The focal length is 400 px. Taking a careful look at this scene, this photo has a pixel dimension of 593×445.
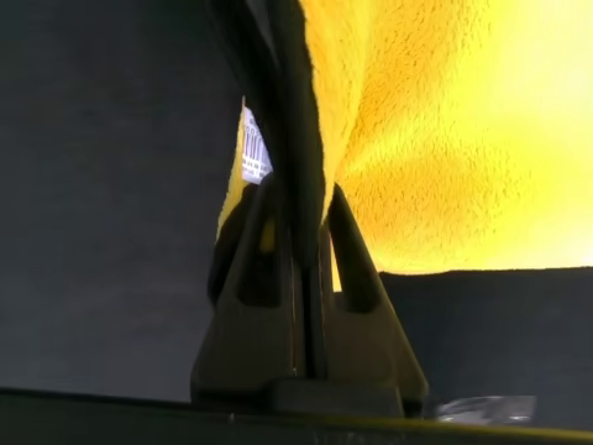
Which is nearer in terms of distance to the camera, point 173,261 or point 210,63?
point 210,63

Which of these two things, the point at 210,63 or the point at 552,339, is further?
the point at 552,339

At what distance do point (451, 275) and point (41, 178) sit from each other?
0.192 meters

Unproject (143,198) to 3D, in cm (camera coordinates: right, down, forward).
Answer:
(-6.4, -1.0, 16.1)

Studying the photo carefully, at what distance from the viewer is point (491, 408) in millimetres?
258

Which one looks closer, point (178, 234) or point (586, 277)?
point (178, 234)

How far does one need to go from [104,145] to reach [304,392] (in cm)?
12.4

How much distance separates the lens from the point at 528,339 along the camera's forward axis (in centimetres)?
23.6

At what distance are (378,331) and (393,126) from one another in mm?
98

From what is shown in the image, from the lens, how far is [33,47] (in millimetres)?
130

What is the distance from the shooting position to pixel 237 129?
0.505ft

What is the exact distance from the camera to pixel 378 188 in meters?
0.167

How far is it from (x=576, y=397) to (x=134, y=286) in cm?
27.6

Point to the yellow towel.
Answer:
(463, 124)

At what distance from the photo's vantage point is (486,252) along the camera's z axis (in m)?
0.193

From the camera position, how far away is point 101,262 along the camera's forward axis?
170 millimetres

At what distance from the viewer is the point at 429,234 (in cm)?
18.2

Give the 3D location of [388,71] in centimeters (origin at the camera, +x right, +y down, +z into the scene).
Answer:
(3.3, -5.6, 15.0)
